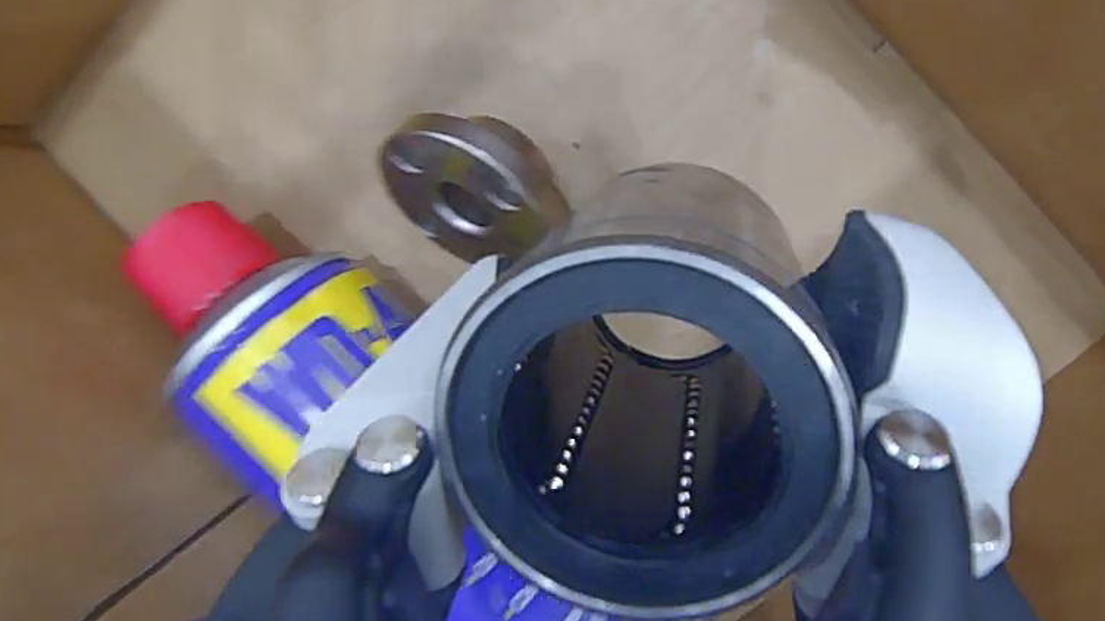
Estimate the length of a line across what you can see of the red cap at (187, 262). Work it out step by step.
True size ≈ 3.1 cm
Edges: (145, 296), (240, 221)
Apparent size = √((240 − 145)² + (296 − 221)²) = 121 px
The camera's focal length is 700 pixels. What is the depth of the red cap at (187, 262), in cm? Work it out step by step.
Distance from the camera = focal length × true size / apparent size = 700 × 3.1 / 121 = 17.9 cm
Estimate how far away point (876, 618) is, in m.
0.070
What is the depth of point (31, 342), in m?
0.176
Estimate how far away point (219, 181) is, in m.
0.229
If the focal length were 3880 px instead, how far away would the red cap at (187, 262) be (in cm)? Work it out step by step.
Distance from the camera = focal length × true size / apparent size = 3880 × 3.1 / 121 = 99.4 cm
